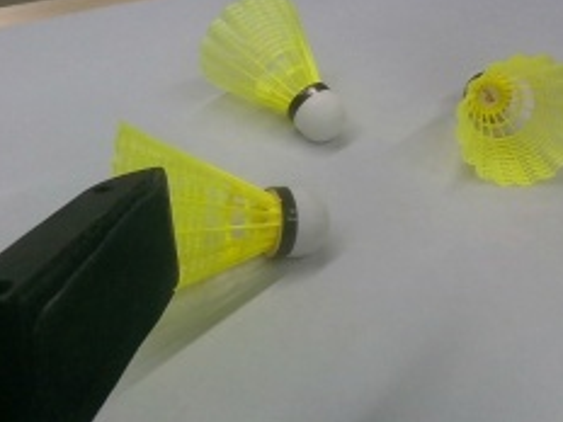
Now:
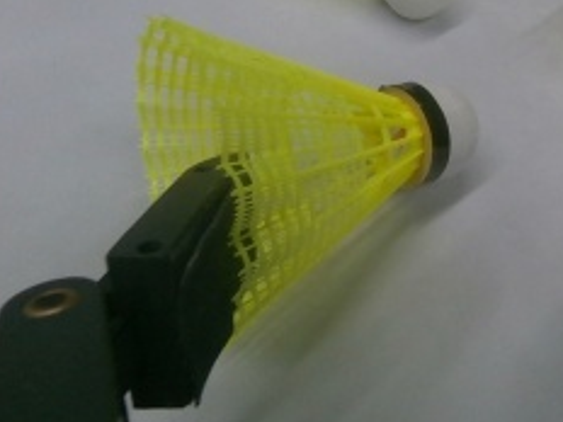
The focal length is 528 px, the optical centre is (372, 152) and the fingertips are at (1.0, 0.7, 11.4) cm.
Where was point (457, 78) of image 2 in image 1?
[349, 177]
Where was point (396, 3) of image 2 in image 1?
[307, 131]
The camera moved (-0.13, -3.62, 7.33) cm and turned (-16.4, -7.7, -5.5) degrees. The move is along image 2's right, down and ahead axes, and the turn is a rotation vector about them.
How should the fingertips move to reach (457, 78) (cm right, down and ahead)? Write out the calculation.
In image 1: (349, 177)
Lens distortion: small
Corrected for the turn = (349, 177) rotated by (16.4, 7.7, 5.5) degrees = (426, 24)
Disparity in y = 24 − 78 = -54 px
Pixels from centre = 24 − 152 = -128 px
Depth = (focal length × move down − pixels from centre × move ahead) ÷ disparity = (528 × (-3.62) − (-128) × 7.33) ÷ (-54) = (-1911.36 − (-938.24)) ÷ (-54) = -973.12 ÷ (-54) = 18.0 cm
Right of the camera = (x − centre x) × depth ÷ focal length = (457 − 372) × 18.0 ÷ 528 = 2.9 cm
Down from the camera = (y − centre y) × depth ÷ focal length = (78 − 152) × 18.0 ÷ 528 = -2.5 cm
From the fingertips = (right, down, depth) − fingertips = (2.9, -2.5, 18.0) − (1.0, 0.7, 11.4) = (1.9, -3.2, 6.6) cm
Between the fingers? no
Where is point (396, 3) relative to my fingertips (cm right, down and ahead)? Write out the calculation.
In image 1: (307, 131)
Lens distortion: small
Corrected for the turn = (307, 131) rotated by (16.4, 7.7, 5.5) degrees = (387, -29)
Disparity in y = -29 − 3 = -32 px
Pixels from centre = -29 − 152 = -181 px
Depth = (focal length × move down − pixels from centre × move ahead) ÷ disparity = (528 × (-3.62) − (-181) × 7.33) ÷ (-32) = (-1911.36 − (-1326.73)) ÷ (-32) = -584.63 ÷ (-32) = 18.3 cm
Right of the camera = (x − centre x) × depth ÷ focal length = (396 − 372) × 18.3 ÷ 528 = 0.8 cm
Down from the camera = (y − centre y) × depth ÷ focal length = (3 − 152) × 18.3 ÷ 528 = -5.2 cm
From the fingertips = (right, down, depth) − fingertips = (0.8, -5.2, 18.3) − (1.0, 0.7, 11.4) = (-0.2, -5.9, 6.9) cm
Between the fingers? no
